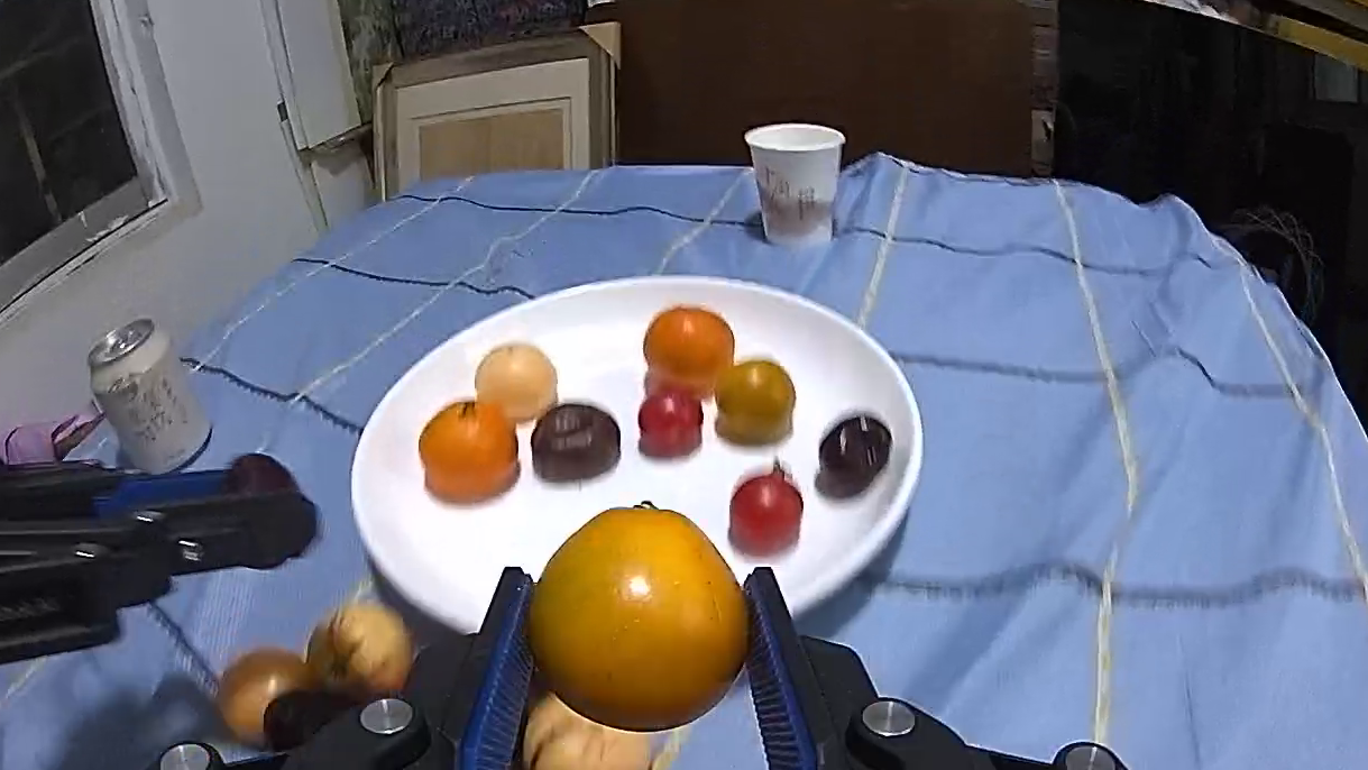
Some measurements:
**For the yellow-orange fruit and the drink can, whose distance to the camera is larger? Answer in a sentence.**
In terms of distance to the camera, between the yellow-orange fruit and the drink can the larger belongs to the drink can.

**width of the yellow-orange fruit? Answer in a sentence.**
The span of the yellow-orange fruit from edge to edge is 3.7 cm.

